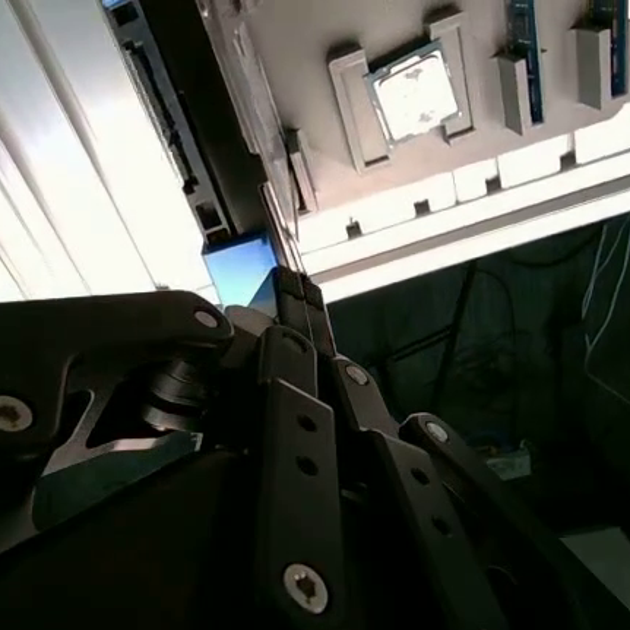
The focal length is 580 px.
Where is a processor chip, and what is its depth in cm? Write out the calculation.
Position in the image: (411, 91)
Opposite edges: (376, 108), (451, 83)
Span in pixels = √((451 − 376)² + (108 − 83)²) = 79 px
Physical span ≈ 3.6 cm
Distance from the camera = focal length × physical span ÷ span in pixels = 580 × 3.6 ÷ 79 = 26.4 cm
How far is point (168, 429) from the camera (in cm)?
10.9
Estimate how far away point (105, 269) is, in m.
0.35
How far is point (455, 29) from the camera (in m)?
0.26
